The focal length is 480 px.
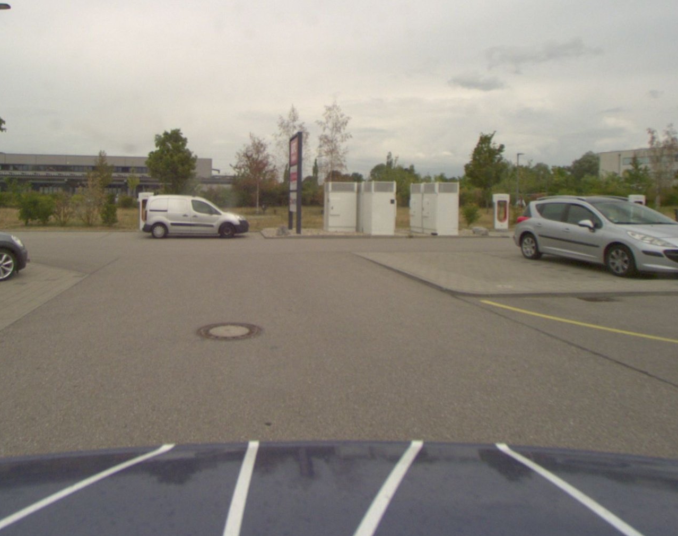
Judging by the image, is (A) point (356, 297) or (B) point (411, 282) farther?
(B) point (411, 282)

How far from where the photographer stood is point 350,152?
38.9m

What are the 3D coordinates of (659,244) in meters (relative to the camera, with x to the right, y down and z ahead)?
(5.51, -0.49, 9.72)

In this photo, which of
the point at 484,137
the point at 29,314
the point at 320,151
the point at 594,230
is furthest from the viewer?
the point at 320,151

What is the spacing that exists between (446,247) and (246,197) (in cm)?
2897

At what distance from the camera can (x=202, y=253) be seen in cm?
1358

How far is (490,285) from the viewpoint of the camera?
9.86 m

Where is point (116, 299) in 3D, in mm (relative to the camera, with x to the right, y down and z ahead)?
(-3677, 532, 7550)

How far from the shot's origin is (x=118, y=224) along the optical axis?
74.4 feet

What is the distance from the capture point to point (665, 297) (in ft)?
28.7

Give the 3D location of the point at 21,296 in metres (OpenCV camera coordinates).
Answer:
(-5.40, 0.54, 7.53)

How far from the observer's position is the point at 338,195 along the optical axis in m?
21.9

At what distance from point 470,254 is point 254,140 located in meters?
26.4

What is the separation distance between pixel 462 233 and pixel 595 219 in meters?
12.8

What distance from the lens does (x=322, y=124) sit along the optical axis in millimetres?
39201

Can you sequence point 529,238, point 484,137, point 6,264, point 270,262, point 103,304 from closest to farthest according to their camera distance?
point 103,304 < point 6,264 < point 270,262 < point 529,238 < point 484,137

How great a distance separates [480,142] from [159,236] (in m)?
23.8

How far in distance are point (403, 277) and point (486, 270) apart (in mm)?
2651

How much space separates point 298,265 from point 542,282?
5.01 meters

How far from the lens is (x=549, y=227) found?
11952mm

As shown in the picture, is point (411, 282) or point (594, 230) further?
point (594, 230)

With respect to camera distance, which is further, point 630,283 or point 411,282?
point 630,283

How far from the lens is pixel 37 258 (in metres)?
11.9
